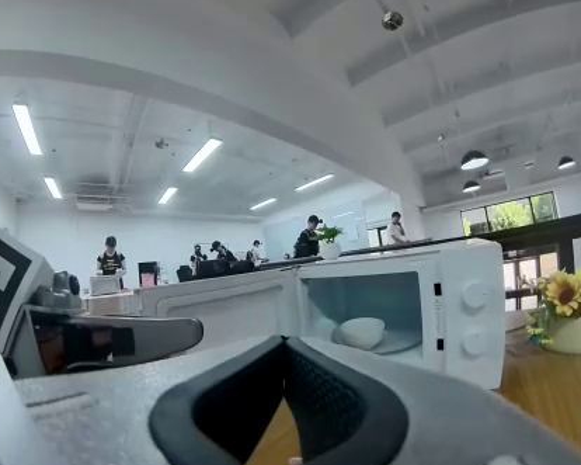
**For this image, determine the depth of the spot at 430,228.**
5028 mm

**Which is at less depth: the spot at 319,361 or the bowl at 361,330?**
the spot at 319,361

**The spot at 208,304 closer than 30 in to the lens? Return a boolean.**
true

